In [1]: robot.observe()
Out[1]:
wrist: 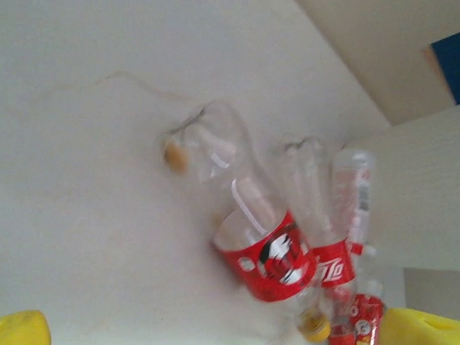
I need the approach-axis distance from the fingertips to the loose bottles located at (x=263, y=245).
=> 150 mm
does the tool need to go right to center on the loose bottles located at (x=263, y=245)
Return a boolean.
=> True
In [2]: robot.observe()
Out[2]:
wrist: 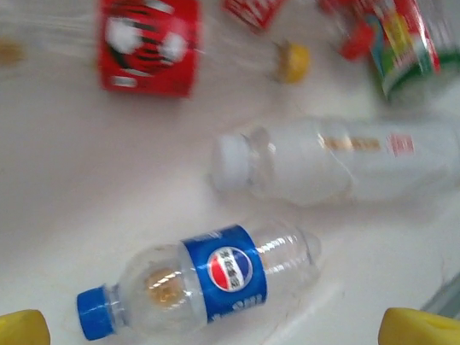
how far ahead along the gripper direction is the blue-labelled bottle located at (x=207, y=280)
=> 89 mm
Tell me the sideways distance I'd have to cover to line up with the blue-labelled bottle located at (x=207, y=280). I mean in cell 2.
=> Left 2 mm
